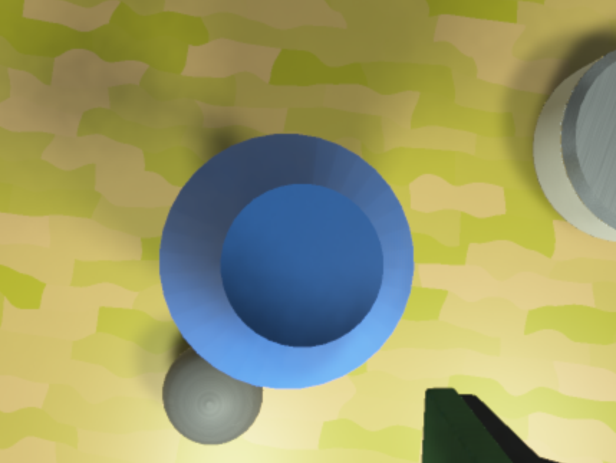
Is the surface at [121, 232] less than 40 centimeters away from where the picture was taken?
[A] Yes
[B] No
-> [A]
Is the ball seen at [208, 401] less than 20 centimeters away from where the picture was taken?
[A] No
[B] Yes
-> [A]
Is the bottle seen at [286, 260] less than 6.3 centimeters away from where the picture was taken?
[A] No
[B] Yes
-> [A]
